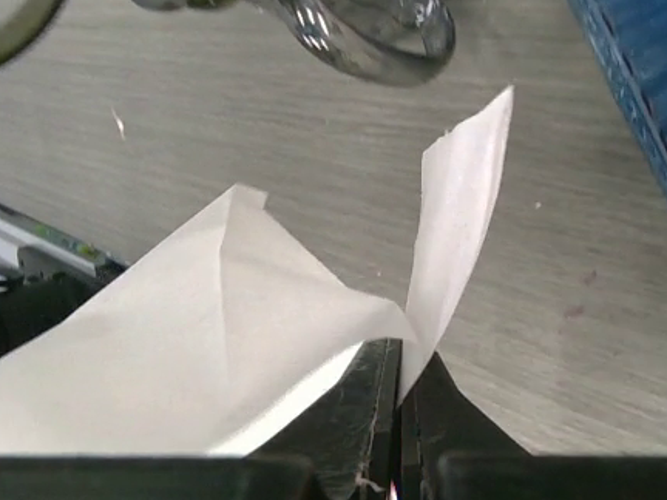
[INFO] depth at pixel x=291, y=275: 17.5 cm
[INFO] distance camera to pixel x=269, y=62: 34.2 cm
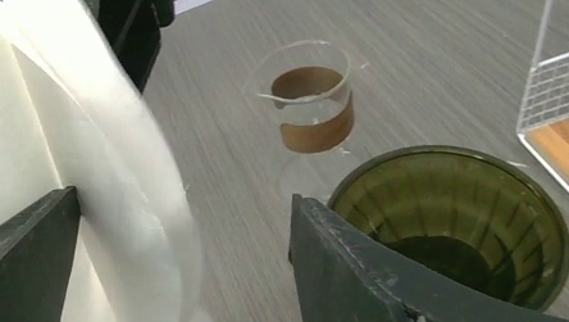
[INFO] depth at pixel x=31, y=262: 10.3 cm
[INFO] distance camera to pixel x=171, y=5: 19.5 cm
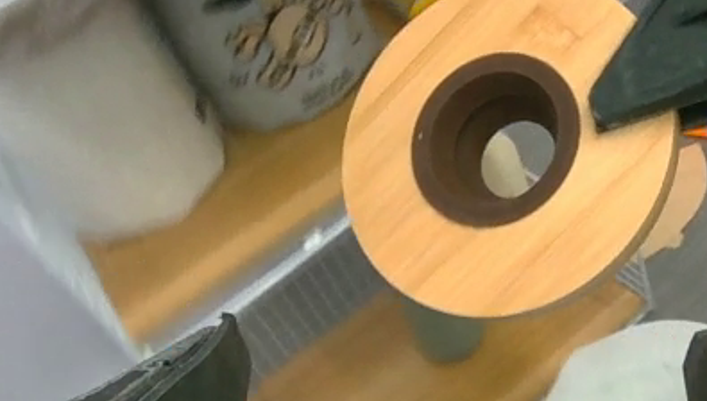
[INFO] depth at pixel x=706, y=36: 21.7 cm
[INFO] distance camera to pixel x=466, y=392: 56.9 cm
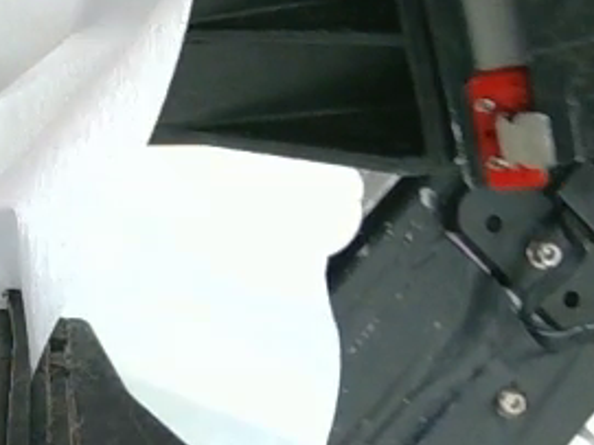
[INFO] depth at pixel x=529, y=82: 14.1 cm
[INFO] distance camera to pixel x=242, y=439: 19.3 cm
